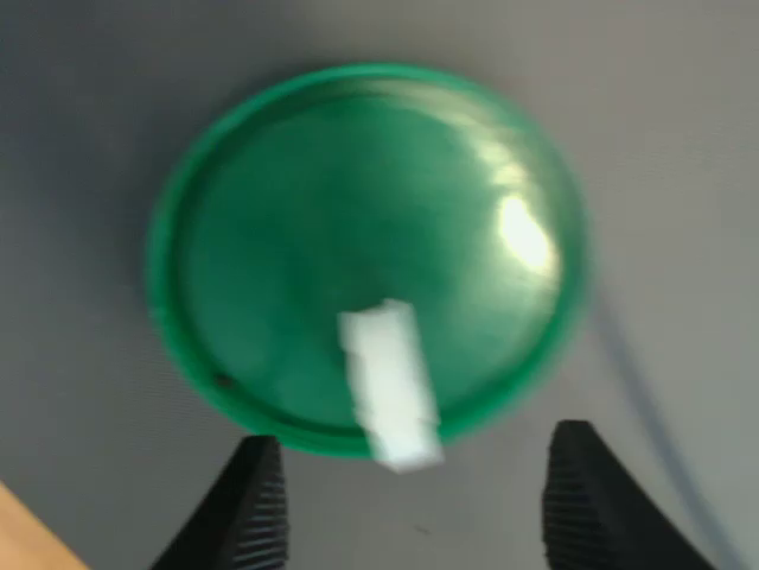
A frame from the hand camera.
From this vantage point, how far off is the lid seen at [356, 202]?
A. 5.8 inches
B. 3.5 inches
A
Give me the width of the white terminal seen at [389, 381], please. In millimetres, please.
18 millimetres
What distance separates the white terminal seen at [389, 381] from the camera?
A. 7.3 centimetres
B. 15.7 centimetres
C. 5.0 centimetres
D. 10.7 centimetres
B
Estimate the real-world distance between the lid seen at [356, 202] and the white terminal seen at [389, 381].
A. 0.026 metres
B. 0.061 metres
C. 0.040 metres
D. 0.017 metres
C
